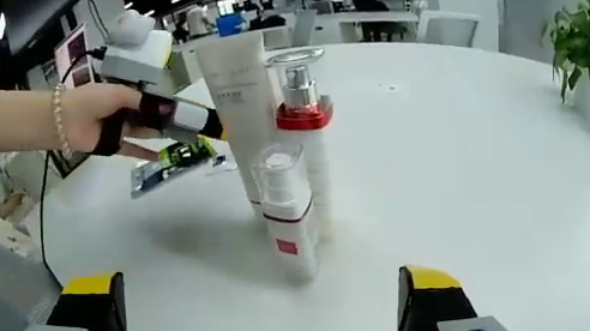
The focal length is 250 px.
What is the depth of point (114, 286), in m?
0.081
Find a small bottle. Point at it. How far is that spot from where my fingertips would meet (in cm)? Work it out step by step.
Where the fingertips would meet: pixel (281, 265), depth ≈ 12.8 cm
Small bottle: pixel (278, 170), depth ≈ 14.0 cm
Ahead = object depth - fingertip depth = 14.0 - 12.8 = 1.2 cm
Right of the fingertips ≈ -0.1 cm
Down from the fingertips ≈ -5.0 cm
Straight-line distance = √(ahead² + right² + down²) = √(1.2² + (-0.1)² + (-5.0)²) = 5.1 cm
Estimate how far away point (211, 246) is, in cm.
25.9
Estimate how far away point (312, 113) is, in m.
0.164
